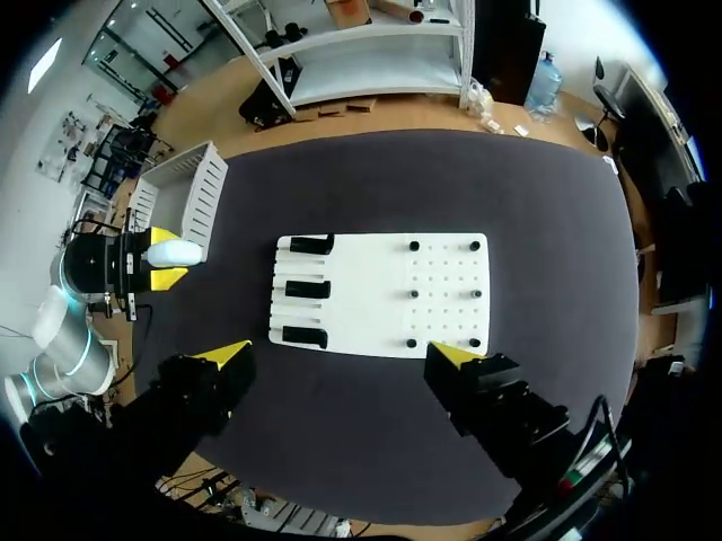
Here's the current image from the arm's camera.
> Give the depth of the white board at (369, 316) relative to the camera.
Around 11.6 in.
